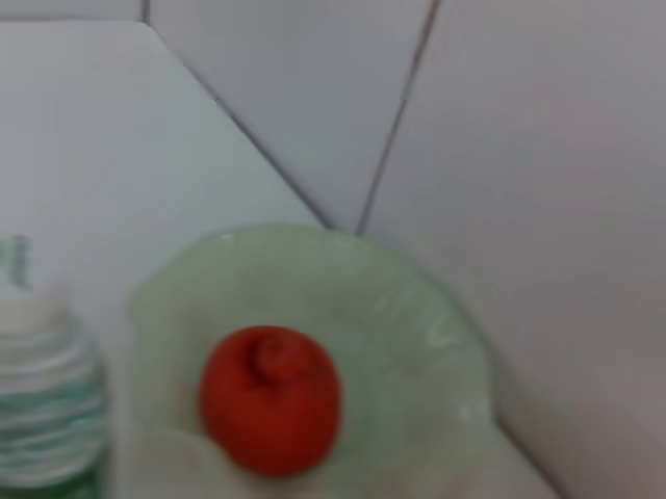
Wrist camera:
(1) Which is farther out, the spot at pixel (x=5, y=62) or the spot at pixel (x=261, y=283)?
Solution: spot at pixel (x=5, y=62)
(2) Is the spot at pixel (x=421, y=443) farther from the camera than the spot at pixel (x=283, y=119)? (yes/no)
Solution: no
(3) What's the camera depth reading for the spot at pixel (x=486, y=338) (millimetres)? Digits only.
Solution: 444
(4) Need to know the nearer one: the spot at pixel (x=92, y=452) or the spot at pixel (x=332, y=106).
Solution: spot at pixel (x=92, y=452)
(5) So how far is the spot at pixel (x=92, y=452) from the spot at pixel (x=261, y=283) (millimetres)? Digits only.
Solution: 179
